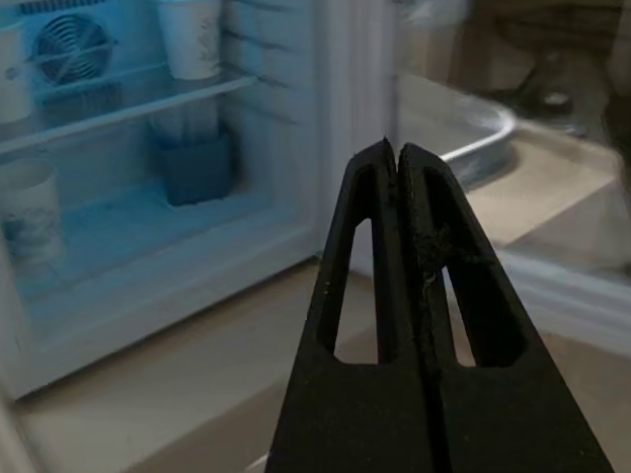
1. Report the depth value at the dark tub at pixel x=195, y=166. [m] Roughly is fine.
0.75 m
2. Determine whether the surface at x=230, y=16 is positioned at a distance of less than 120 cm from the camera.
yes
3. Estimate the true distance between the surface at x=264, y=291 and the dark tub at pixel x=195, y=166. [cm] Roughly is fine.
16 cm
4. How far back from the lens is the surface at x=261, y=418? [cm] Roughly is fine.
62 cm
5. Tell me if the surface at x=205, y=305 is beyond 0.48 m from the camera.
yes
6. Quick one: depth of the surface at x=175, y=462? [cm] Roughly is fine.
57 cm
